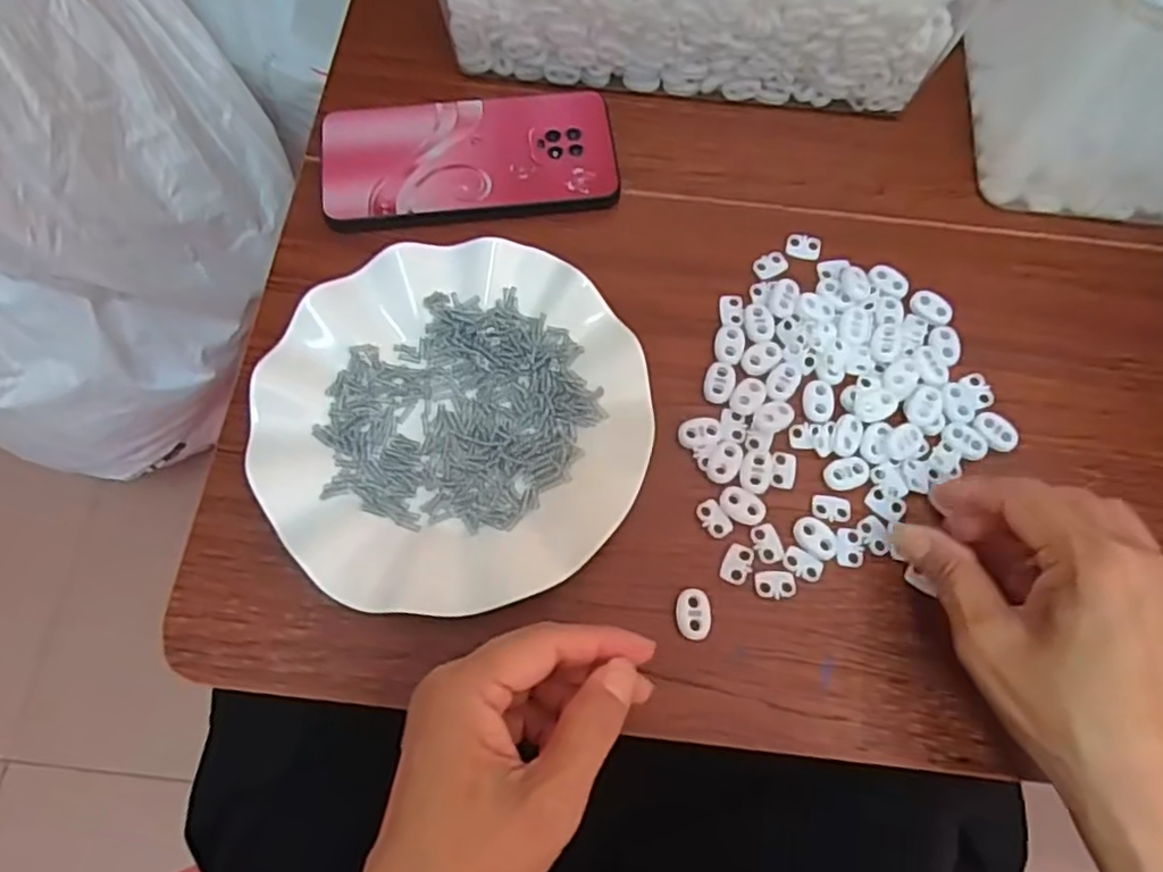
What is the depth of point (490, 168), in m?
0.409
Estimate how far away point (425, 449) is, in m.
0.340
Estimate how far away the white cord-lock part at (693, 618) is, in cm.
33.3
